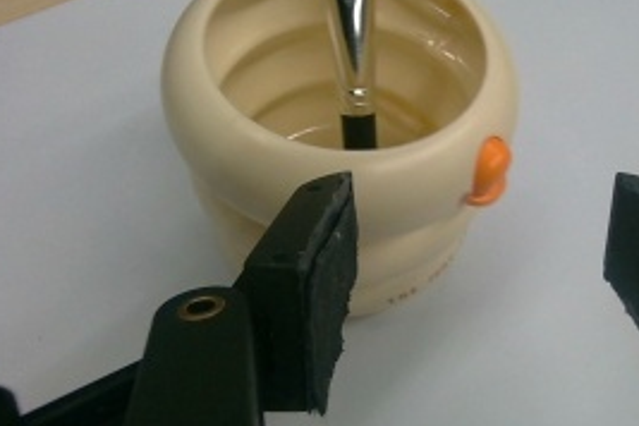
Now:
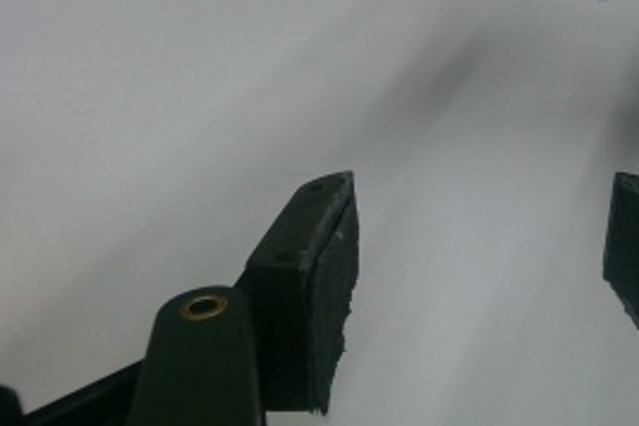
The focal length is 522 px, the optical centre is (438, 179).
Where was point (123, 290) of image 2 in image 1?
[545, 241]
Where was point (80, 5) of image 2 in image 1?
out of view
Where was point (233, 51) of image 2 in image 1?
[606, 47]
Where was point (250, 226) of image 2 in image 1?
hidden
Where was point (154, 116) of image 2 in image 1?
[551, 96]
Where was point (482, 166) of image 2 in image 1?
out of view
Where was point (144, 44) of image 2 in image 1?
[537, 29]
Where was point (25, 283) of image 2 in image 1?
[478, 217]
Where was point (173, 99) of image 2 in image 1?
[564, 84]
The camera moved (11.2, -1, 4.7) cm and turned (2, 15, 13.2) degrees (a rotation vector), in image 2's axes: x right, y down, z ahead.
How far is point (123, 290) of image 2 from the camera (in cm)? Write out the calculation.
Match in image 1: (545, 241)
Lens distortion: small
Corrected for the turn = (545, 241) rotated by (-2, -15, -13.2) degrees = (421, 248)
Parallax in x = 421 − 123 = 298 px
Pixels from centre = 421 − 438 = -17 px
Depth = (focal length × move right − pixels from centre × move ahead) / parallax = (522 × 11.2 − (-17) × 4.7) / 298 = (5846.4 − (-79.9)) / 298 = 5926.3 / 298 = 19.9 cm
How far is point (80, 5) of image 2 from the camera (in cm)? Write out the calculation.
Match in image 1: out of view, so can't triangulate
Depth ≈ 27.9 cm
